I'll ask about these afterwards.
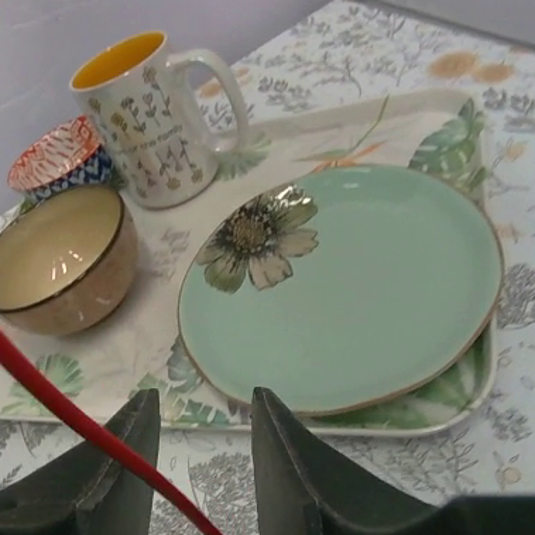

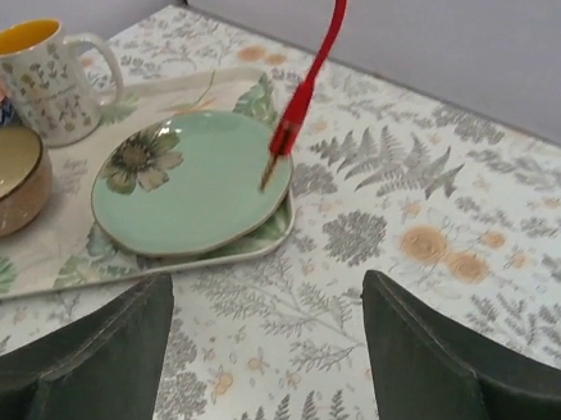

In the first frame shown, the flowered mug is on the left.
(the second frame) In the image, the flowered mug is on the left.
